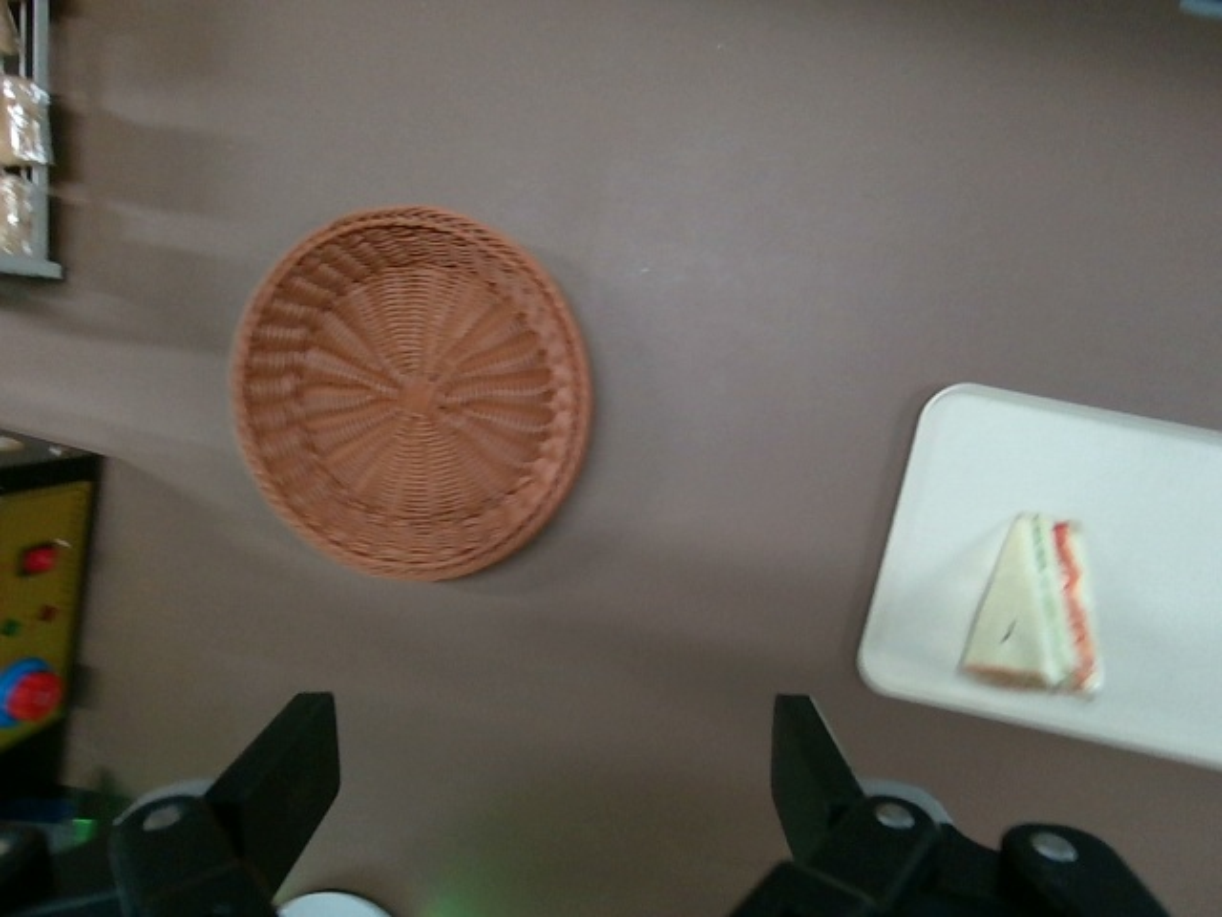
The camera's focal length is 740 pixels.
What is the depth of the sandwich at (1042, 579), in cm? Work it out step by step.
Physical size ≈ 13.7 cm
Edge pixels: (1027, 689), (1051, 521)
Size in pixels = √((1051 - 1027)² + (689 - 521)²) = 170 px
Distance = focal length × physical size / size in pixels = 740 × 13.7 / 170 = 59.6 cm
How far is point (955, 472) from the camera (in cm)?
60.3
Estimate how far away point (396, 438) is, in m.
0.629
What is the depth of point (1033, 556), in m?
0.572
